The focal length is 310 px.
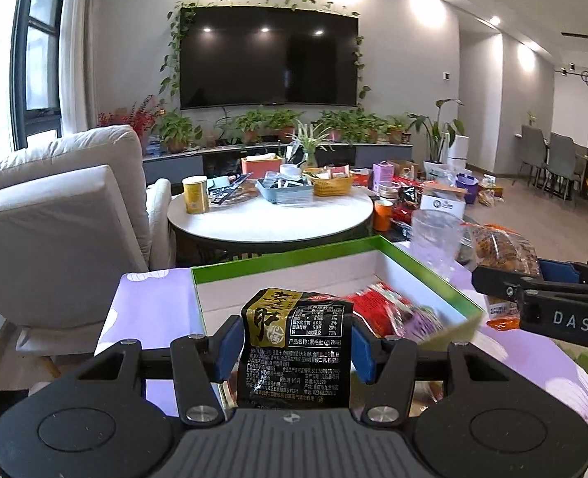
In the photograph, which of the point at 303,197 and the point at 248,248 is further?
the point at 303,197

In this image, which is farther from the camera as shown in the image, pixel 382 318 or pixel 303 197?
pixel 303 197

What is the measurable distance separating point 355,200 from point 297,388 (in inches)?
41.63

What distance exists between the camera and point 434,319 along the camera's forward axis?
0.32 meters

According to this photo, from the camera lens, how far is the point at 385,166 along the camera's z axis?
8.321 feet

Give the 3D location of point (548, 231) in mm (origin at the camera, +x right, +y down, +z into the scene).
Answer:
(2309, -100, 2100)

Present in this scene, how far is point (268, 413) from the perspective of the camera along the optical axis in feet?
0.19

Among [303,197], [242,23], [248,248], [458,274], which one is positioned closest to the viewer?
[458,274]

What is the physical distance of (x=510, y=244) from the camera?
6.74 inches

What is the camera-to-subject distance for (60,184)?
0.43 m

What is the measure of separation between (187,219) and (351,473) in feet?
3.22

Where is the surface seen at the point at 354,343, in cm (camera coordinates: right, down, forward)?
(2.5, 4.2, 11.9)

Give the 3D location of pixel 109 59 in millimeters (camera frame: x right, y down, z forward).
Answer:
(-1449, -1446, 1817)

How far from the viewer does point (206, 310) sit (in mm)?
376

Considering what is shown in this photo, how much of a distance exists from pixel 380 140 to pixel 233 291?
272.4 cm

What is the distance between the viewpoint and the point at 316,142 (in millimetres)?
1318

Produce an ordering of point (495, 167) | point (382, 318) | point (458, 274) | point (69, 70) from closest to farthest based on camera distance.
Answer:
point (382, 318), point (458, 274), point (69, 70), point (495, 167)

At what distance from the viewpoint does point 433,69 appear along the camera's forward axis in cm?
274.9

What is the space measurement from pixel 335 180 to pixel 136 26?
2138mm

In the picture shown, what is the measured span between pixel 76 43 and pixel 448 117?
363.9 cm

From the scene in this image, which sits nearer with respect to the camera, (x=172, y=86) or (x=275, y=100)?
(x=172, y=86)

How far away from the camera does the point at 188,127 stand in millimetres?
2177

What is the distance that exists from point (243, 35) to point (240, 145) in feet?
3.10
